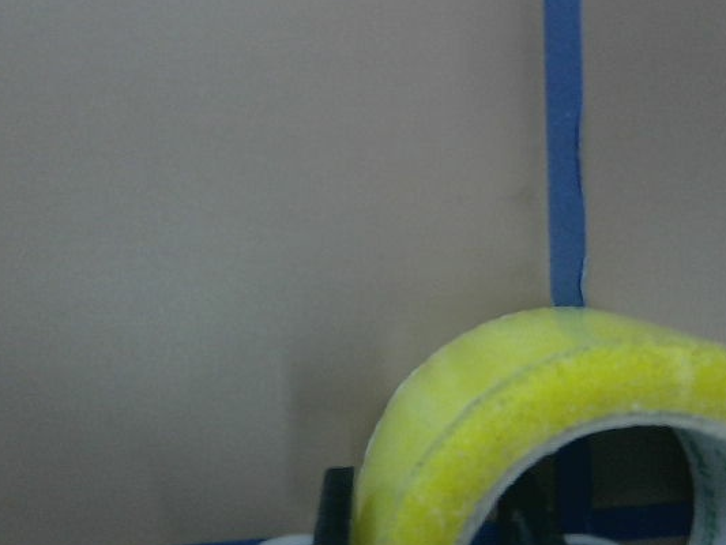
<question>From where this photo was taken, how far away is the spot at pixel 192,184? (Unit: centimeters)</question>
<answer>approx. 16.2 centimeters</answer>
<question>Looking at this photo, what's the depth of the spot at pixel 346,71? (Unit: centimeters)</question>
<answer>approx. 16.2 centimeters</answer>
<question>What's the camera depth reading for the spot at pixel 703,274? (Unit: centimeters)</question>
<answer>approx. 17.0 centimeters</answer>
